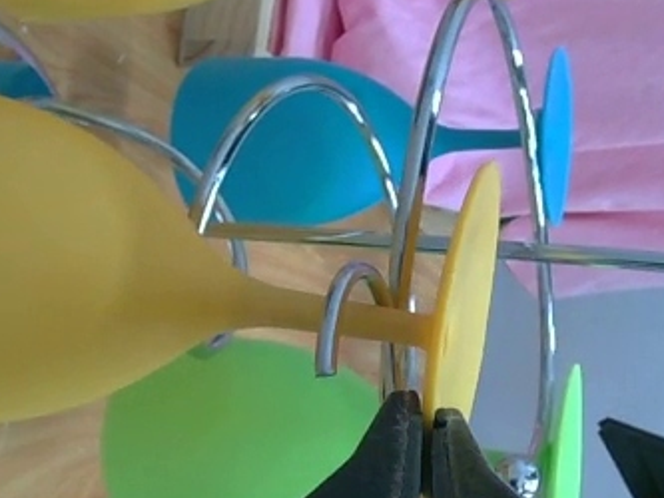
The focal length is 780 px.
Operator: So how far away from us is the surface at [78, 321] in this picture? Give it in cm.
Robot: Relative to the camera, the surface at [78, 321] sits at a depth of 16.8 centimetres.
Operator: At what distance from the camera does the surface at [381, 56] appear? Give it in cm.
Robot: The surface at [381, 56] is at a depth of 59.7 centimetres.
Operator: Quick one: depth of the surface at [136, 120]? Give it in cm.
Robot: Along the camera's viewing axis, the surface at [136, 120] is 45.4 centimetres out.
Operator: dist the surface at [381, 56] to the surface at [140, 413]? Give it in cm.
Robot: Measured in 3D, the distance from the surface at [381, 56] to the surface at [140, 413] is 38.9 centimetres.
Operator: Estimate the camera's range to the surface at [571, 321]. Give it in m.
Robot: Relative to the camera, the surface at [571, 321] sits at a depth of 1.025 metres.
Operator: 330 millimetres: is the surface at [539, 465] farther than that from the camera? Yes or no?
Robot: No
